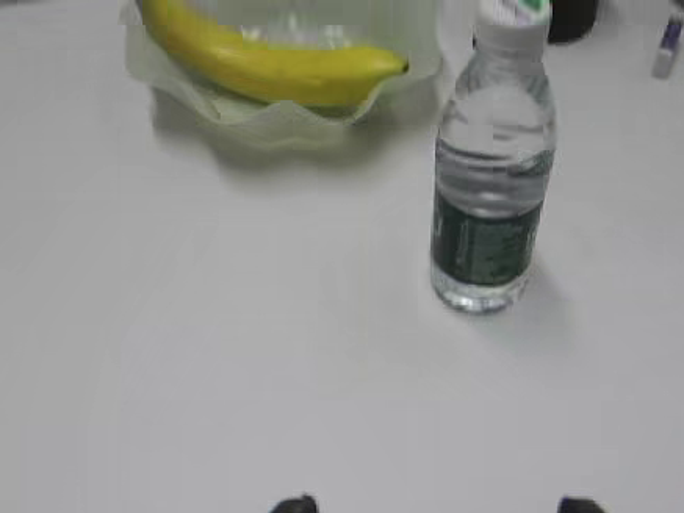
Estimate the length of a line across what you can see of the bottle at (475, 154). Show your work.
Real size ≈ 5.7 cm
Endpoints: (434, 153), (553, 158)
Size in the image = √((553 - 434)² + (158 - 153)²) = 119 px
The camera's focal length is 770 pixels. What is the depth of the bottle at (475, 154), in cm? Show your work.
Distance from the camera = focal length · real size / size in the image = 770 · 5.7 / 119 = 36.9 cm
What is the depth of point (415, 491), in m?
0.382
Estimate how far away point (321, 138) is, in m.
0.516
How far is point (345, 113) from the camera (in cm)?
53.5
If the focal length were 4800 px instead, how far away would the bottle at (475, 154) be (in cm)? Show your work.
Distance from the camera = focal length · real size / size in the image = 4800 · 5.7 / 119 = 229.9 cm
